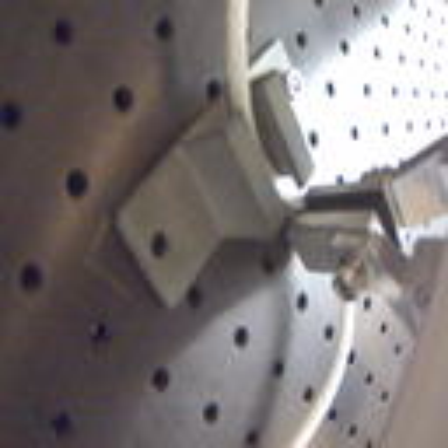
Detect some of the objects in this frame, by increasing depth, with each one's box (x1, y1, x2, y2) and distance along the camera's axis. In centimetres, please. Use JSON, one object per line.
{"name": "perforated metal panel", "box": [0, 0, 448, 448], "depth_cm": 10.2}
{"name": "gray metal block", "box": [252, 74, 315, 186], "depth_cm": 11.1}
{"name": "gray metal bracket", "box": [116, 98, 287, 308], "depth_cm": 11.1}
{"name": "metal screw", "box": [287, 66, 304, 98], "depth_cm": 14.3}

